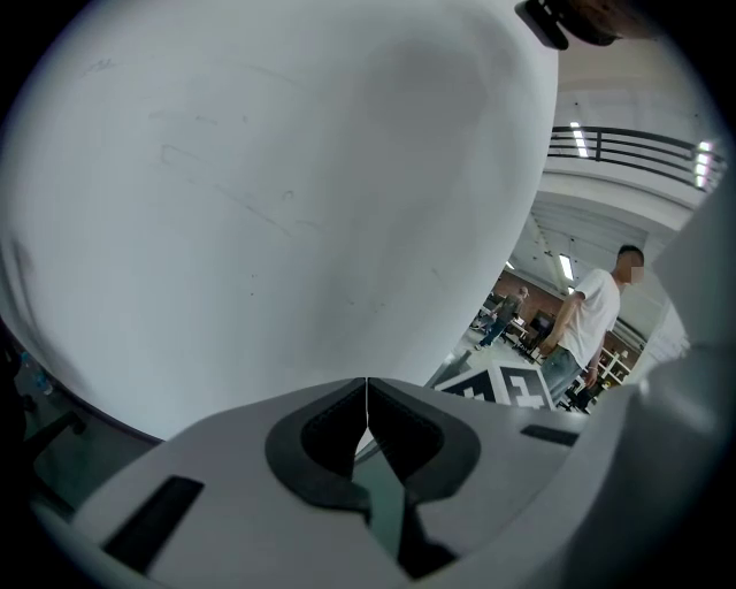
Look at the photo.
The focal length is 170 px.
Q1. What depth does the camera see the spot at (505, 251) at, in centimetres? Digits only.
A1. 30.0

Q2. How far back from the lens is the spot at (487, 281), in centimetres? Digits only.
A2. 31.7

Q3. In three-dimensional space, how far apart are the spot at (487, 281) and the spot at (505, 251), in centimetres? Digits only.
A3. 7.6

